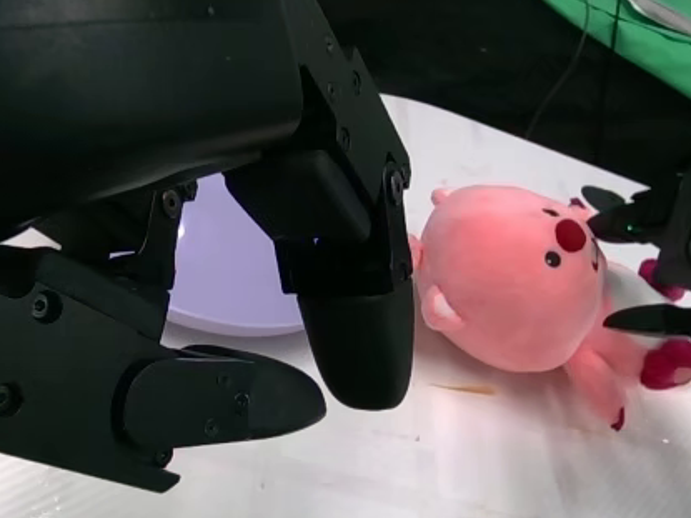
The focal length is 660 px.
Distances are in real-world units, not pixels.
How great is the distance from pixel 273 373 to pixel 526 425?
323 mm

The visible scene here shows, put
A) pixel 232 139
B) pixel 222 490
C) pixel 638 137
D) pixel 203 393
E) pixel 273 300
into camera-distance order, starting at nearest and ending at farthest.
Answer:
pixel 232 139 < pixel 203 393 < pixel 222 490 < pixel 273 300 < pixel 638 137

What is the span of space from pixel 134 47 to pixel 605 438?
433 millimetres

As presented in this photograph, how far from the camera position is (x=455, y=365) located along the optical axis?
1.388ft

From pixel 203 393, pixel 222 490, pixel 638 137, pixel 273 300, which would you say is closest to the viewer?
pixel 203 393

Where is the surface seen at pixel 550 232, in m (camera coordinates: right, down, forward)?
(0.110, -0.014, 0.364)

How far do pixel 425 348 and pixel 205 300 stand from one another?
0.144 m

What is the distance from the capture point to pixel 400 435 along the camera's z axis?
362 mm

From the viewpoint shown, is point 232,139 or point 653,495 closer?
point 232,139

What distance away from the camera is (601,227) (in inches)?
15.14

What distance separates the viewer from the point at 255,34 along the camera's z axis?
0.248 feet

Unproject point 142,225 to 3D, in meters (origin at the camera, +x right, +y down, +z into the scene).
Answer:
(-0.036, -0.006, 0.117)

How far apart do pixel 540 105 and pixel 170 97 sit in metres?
1.002

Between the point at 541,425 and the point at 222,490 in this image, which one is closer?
the point at 222,490

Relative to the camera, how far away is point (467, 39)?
95.4 centimetres

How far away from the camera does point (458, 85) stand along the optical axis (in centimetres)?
99.5

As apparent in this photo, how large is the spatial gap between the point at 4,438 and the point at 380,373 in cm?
8.2

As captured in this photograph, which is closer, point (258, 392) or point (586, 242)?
point (258, 392)

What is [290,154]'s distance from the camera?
0.109m

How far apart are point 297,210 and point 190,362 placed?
0.109 ft

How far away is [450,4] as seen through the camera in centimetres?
92.6

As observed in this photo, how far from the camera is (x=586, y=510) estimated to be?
37.5 centimetres

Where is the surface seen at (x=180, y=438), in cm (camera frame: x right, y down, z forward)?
(-2.6, 2.9, 10.2)
